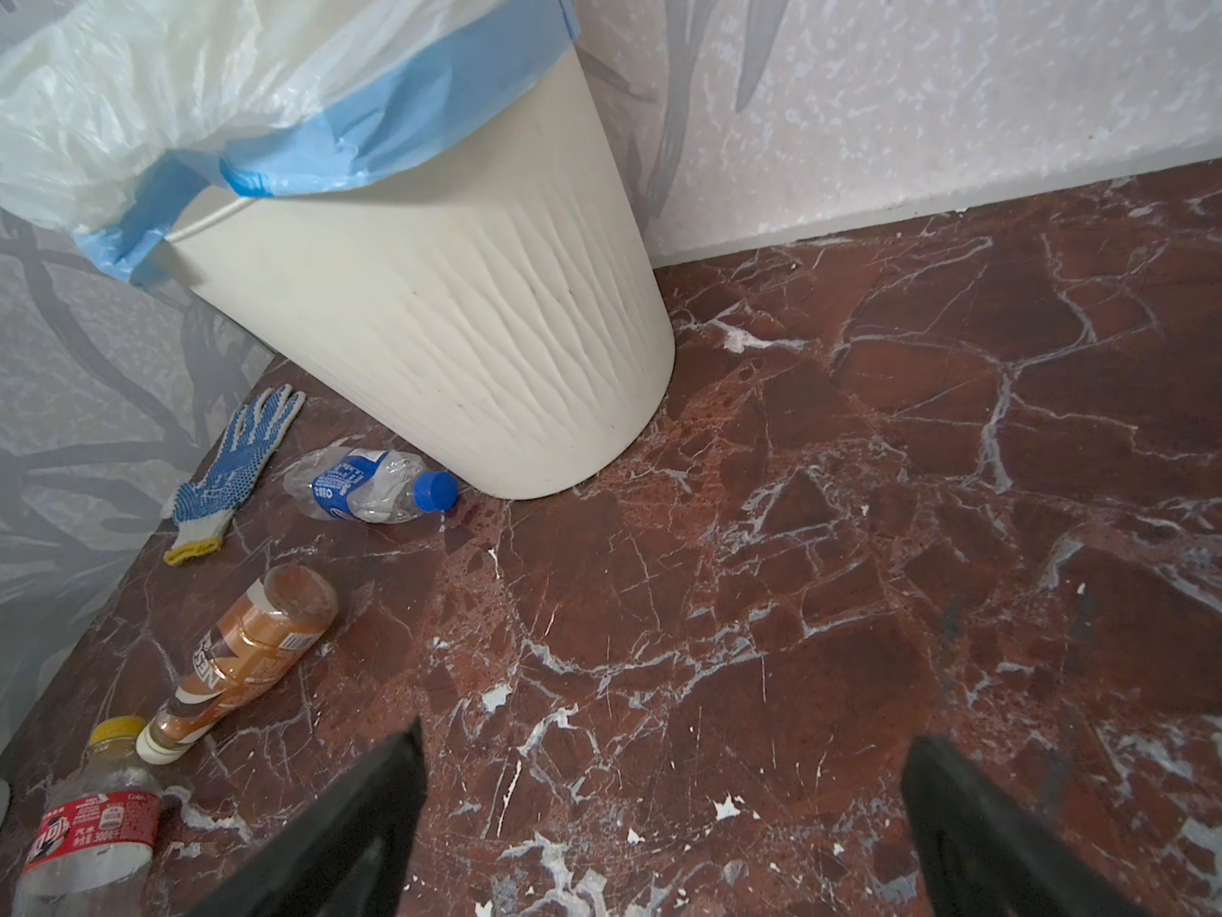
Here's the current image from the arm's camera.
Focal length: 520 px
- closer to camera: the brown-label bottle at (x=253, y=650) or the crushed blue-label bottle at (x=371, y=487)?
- the brown-label bottle
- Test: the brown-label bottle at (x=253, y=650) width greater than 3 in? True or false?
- false
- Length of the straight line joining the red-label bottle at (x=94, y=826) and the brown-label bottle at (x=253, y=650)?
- approx. 14 cm
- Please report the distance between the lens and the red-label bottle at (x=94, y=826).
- approx. 33 cm
